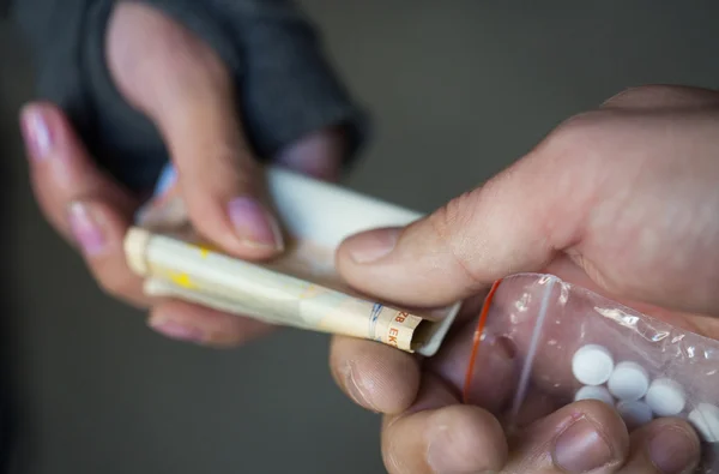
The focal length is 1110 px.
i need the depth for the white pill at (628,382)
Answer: 20.9 centimeters
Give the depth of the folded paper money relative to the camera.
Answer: 23.6 centimeters
